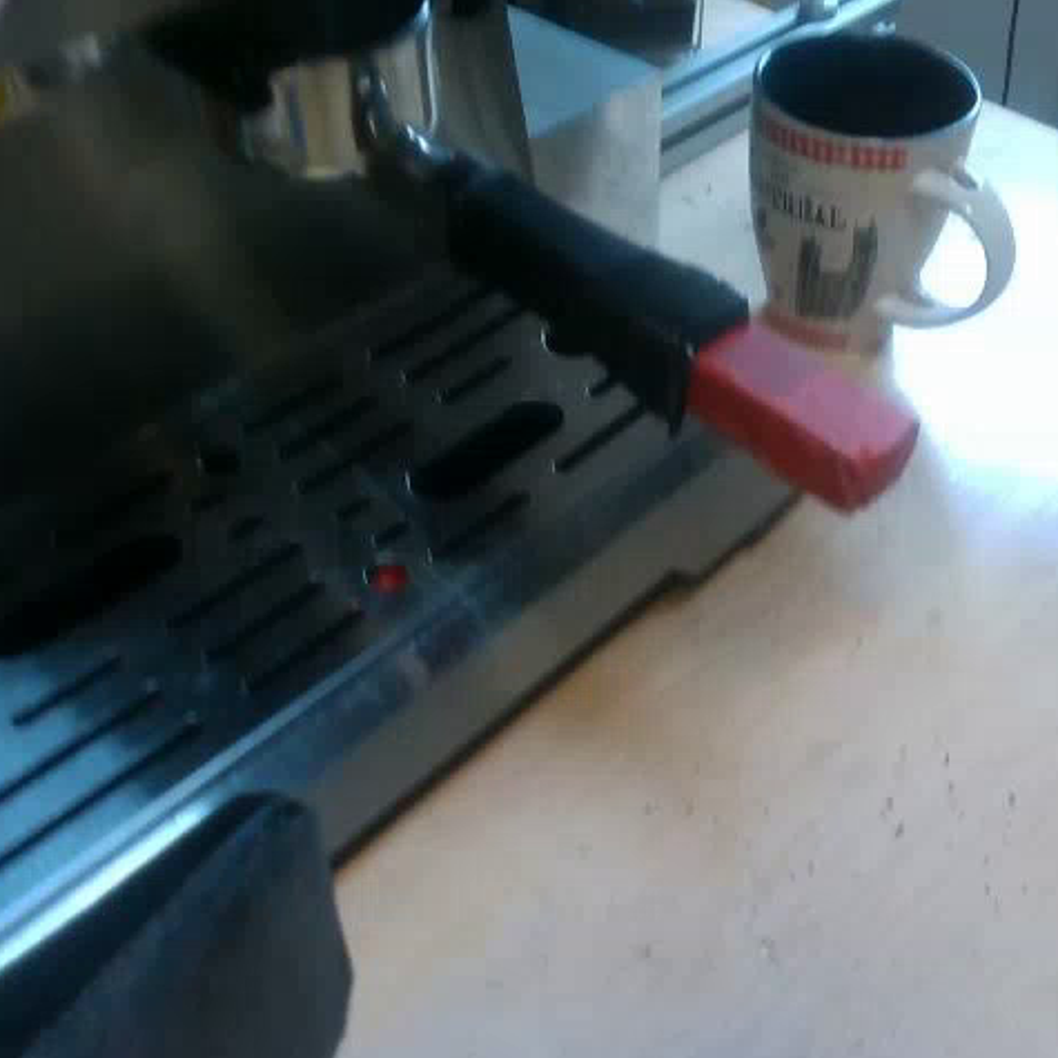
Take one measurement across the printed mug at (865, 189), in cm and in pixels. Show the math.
Physical span ≈ 7.9 cm
Endpoints: (752, 208), (969, 173)
Apparent span = √((969 − 752)² + (208 − 173)²) = 220 px
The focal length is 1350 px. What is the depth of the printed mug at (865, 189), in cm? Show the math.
Distance = focal length × physical span ÷ apparent span = 1350 × 7.9 ÷ 220 = 48.5 cm
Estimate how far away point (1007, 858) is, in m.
0.374
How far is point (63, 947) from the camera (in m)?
0.091
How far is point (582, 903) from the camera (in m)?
0.353
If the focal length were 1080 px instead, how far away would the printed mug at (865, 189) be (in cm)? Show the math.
Distance = focal length × physical span ÷ apparent span = 1080 × 7.9 ÷ 220 = 38.8 cm
